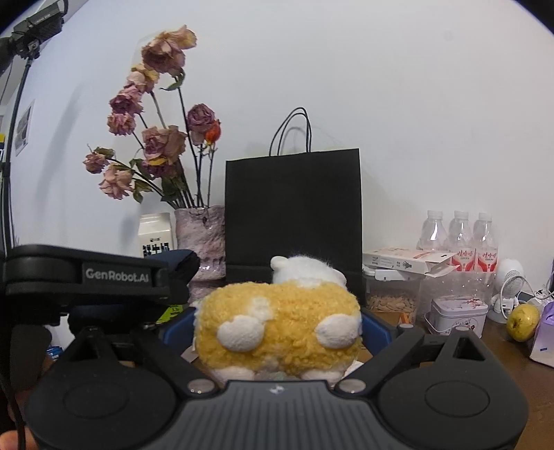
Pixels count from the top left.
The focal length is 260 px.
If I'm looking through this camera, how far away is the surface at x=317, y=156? 40.4 cm.
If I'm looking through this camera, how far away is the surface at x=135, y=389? 4.9 cm.
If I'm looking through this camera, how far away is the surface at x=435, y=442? 3.2 cm.
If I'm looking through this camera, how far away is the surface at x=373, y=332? 10.7 cm.
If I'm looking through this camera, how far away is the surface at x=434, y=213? 42.9 cm.
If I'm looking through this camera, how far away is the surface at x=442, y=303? 38.5 cm.
